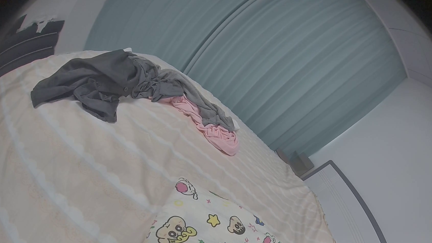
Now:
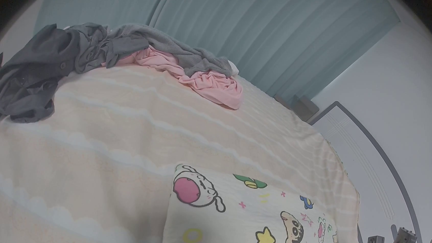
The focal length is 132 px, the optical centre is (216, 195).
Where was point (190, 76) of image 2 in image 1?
[204, 125]
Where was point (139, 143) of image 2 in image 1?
[163, 161]
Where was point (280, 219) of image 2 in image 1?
[230, 220]
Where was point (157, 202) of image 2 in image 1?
[165, 192]
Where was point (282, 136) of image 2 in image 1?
[266, 182]
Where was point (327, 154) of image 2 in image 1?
[309, 204]
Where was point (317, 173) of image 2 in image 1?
[293, 217]
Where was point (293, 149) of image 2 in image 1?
[273, 194]
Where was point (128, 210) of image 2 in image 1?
[150, 190]
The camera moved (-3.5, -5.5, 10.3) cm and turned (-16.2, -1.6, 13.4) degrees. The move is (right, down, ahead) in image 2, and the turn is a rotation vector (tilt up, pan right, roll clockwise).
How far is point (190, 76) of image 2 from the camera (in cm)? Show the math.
Same point in image 1: (204, 125)
Lens distortion: too large to triangulate
Estimated depth ≈ 24.7 cm
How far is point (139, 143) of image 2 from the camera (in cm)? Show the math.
Same point in image 1: (163, 161)
Lens distortion: too large to triangulate
Estimated depth ≈ 13.3 cm
